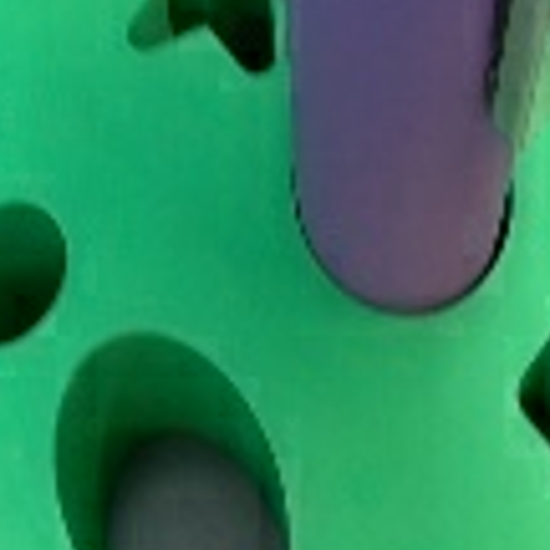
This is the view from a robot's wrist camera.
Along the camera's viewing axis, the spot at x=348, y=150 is 0.149 metres out.
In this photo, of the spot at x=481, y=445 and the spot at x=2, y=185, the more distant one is the spot at x=2, y=185.
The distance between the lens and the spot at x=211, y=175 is 0.191 metres.
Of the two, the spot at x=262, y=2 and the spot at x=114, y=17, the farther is the spot at x=262, y=2.
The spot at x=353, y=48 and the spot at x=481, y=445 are 0.073 metres apart.
